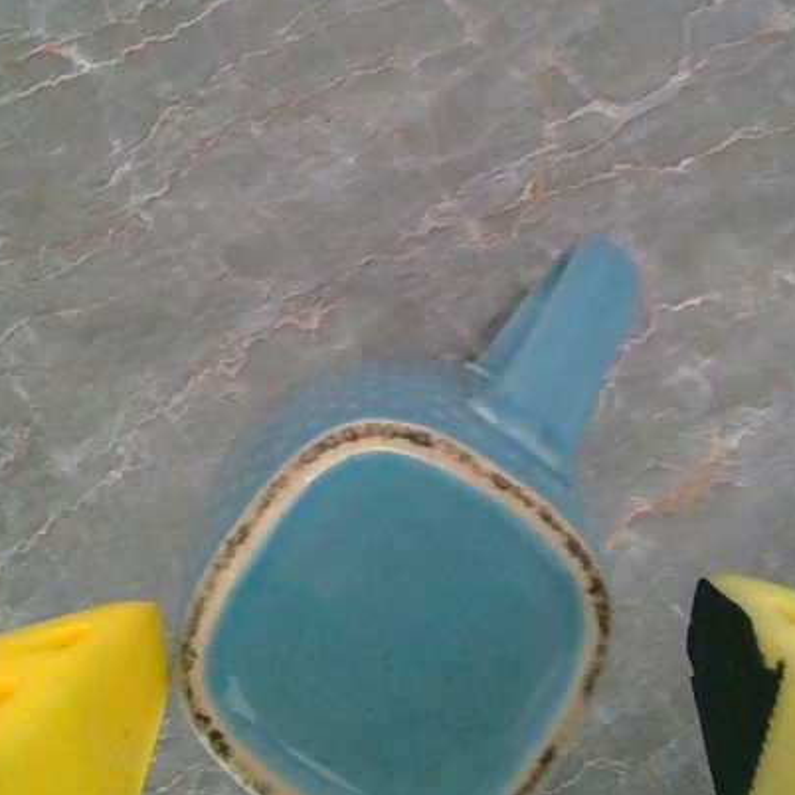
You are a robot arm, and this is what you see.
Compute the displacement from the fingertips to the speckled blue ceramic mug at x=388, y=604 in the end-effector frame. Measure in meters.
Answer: It's 0.005 m to the left, 0.000 m up and 0.002 m forward.
